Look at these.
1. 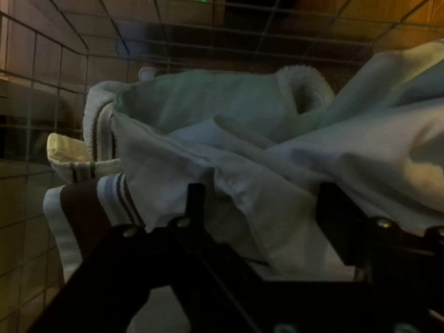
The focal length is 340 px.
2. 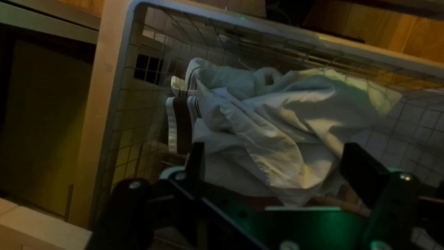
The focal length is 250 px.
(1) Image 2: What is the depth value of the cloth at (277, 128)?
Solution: about 38.1 cm
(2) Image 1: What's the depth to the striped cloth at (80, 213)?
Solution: about 24.6 cm
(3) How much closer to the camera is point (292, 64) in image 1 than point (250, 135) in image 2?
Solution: 10.4 cm
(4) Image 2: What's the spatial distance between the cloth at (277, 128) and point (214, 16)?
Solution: about 17.9 cm
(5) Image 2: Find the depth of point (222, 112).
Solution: about 37.5 cm
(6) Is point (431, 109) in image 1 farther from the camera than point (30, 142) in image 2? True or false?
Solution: false
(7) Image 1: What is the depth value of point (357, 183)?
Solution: about 15.6 cm
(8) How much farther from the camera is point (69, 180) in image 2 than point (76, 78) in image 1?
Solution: 65.1 cm
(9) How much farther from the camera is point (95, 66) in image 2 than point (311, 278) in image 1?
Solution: 19.9 cm
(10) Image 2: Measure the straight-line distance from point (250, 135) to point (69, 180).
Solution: about 83.1 cm
